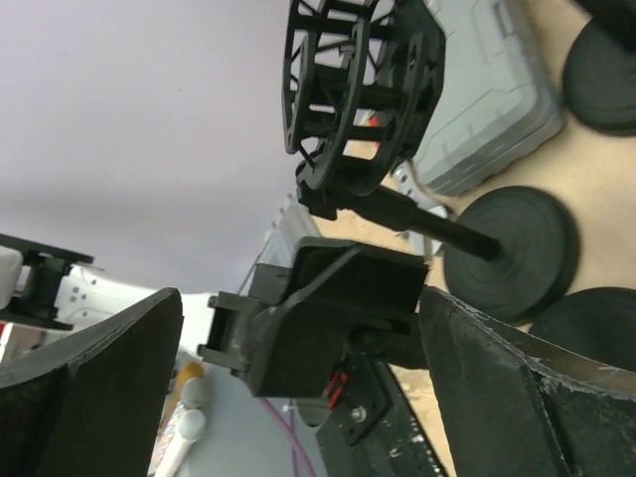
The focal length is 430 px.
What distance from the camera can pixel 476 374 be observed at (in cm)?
9.9

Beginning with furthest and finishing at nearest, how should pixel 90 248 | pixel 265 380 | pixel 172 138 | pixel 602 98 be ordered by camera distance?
pixel 90 248 > pixel 172 138 > pixel 602 98 > pixel 265 380

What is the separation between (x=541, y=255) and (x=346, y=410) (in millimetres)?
244

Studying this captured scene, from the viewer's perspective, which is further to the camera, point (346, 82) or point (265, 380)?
point (346, 82)

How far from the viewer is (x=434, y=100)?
0.576 feet

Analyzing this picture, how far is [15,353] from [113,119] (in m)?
0.827

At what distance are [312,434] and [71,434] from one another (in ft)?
1.465

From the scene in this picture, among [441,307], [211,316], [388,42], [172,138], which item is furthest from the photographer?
[172,138]

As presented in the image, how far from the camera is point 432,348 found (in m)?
0.130

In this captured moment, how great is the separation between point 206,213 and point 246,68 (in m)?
0.234

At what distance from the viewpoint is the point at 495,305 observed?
321 millimetres

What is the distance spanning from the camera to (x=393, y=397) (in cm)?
39.4

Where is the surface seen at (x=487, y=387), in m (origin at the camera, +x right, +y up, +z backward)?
(0.036, -0.032, -0.093)

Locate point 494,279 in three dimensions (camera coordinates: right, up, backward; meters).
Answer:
(0.131, -0.031, -0.326)

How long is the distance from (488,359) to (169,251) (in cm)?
68.1

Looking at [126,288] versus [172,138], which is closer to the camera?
[126,288]

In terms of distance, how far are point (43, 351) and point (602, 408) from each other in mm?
99

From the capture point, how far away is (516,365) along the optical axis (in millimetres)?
81

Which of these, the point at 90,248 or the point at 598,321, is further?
the point at 90,248

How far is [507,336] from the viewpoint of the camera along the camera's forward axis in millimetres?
96

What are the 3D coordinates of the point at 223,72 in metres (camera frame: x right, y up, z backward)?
(-0.125, 0.217, -0.561)

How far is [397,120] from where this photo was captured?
0.175 m

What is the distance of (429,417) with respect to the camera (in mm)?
358
